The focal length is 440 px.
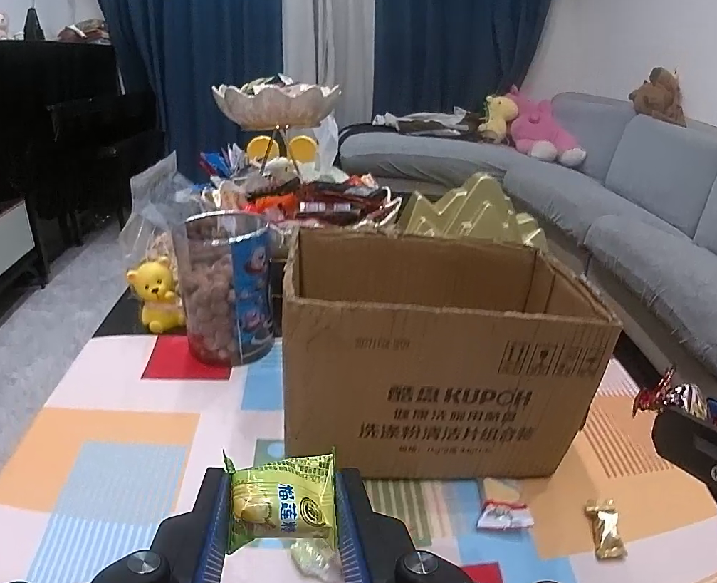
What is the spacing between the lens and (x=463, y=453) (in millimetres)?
305

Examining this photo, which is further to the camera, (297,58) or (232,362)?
(297,58)

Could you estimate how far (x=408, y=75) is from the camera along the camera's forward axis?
2501mm

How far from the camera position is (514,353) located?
266 millimetres

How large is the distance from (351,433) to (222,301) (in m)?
0.190

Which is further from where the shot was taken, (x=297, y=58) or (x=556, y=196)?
(x=297, y=58)

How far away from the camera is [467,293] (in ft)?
1.334

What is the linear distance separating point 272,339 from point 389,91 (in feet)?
8.103

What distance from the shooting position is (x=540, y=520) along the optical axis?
29.1 cm

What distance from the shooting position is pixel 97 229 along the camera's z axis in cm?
208.8

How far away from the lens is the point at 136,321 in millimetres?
501

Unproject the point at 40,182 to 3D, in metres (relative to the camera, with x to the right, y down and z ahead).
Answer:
(-1.257, -0.514, 1.419)

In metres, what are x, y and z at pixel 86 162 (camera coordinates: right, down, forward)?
(-1.190, -0.649, 1.664)

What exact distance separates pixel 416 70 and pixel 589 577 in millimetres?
2764

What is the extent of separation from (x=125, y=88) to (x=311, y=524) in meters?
2.947

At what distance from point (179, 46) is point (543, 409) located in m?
2.688

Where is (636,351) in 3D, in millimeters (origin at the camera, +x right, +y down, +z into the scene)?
(955, 152, 1268)

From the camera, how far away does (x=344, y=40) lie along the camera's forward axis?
2.372m

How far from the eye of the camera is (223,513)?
92 mm

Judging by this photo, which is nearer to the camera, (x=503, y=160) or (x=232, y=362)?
(x=232, y=362)

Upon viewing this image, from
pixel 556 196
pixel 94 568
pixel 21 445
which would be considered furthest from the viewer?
pixel 556 196

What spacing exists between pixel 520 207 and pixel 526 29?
5.072 ft

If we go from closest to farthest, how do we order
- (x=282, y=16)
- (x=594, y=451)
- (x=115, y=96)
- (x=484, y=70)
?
(x=594, y=451) → (x=115, y=96) → (x=282, y=16) → (x=484, y=70)
